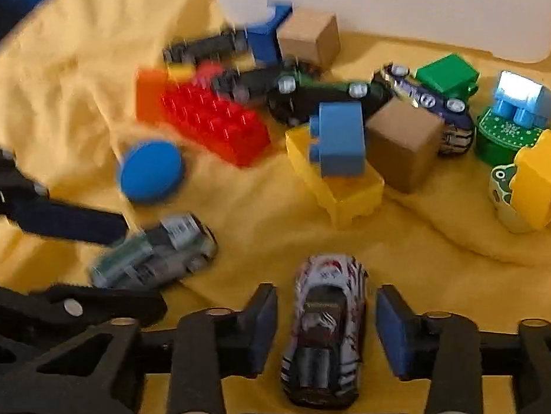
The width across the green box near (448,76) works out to 2.7 centimeters.
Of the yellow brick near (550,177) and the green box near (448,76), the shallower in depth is the yellow brick.
